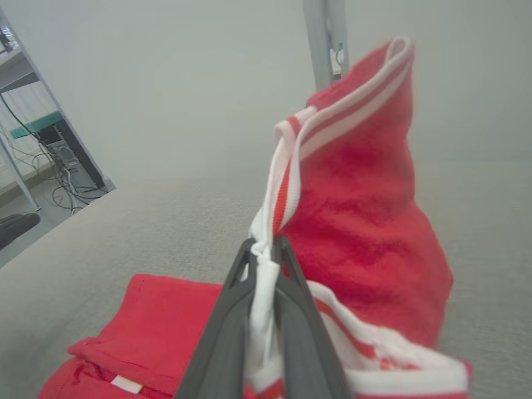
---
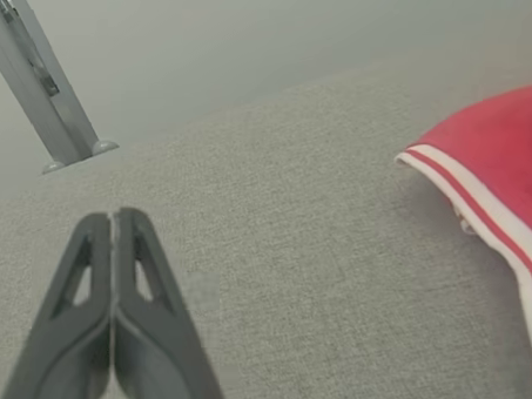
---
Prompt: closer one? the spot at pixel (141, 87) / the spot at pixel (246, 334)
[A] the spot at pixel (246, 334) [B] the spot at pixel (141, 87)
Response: [A] the spot at pixel (246, 334)

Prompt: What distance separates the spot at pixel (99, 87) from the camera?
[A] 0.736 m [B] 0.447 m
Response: [A] 0.736 m

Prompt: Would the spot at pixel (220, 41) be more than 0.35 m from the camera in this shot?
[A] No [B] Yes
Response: [B] Yes

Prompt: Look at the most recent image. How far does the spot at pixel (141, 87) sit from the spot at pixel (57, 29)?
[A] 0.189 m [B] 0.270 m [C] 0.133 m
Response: [C] 0.133 m

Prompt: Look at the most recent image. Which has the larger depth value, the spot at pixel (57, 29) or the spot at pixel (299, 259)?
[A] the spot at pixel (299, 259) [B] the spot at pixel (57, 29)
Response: [B] the spot at pixel (57, 29)

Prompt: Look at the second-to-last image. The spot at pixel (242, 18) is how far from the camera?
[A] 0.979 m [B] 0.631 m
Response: [B] 0.631 m

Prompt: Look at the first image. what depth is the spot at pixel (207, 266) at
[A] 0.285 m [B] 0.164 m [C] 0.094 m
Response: [A] 0.285 m

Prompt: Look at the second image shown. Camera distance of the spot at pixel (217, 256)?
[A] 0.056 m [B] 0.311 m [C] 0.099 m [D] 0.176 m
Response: [B] 0.311 m

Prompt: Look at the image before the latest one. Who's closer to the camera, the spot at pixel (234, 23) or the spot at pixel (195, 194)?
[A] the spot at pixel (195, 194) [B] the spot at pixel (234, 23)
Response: [A] the spot at pixel (195, 194)

